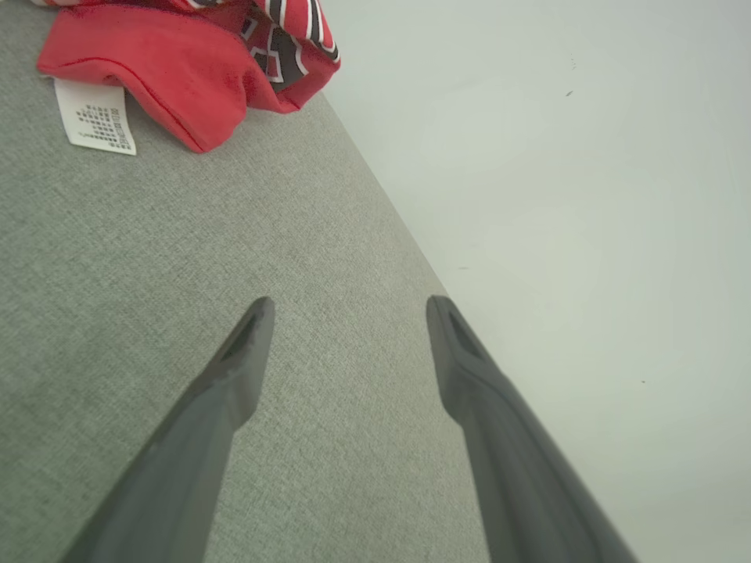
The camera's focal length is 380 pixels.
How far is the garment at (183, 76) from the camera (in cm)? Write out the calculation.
Real span: about 13.5 cm
Endpoints: (53, 76), (332, 76)
Span in pixels = 332 - 53 = 279 px
Distance from the camera = focal length * real span / span in pixels = 380 * 13.5 / 279 = 18.4 cm
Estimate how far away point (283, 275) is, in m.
0.217
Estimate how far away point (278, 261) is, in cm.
21.8
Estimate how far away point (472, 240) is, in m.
0.642
